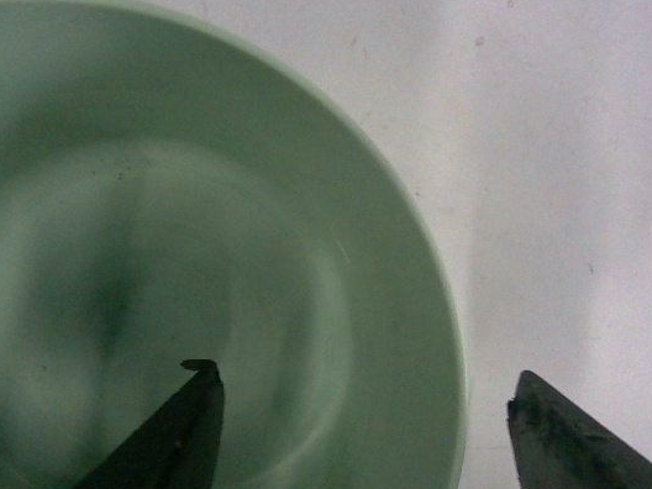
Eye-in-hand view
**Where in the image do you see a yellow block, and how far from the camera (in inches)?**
not in this picture

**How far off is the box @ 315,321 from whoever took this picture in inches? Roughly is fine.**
box not visible

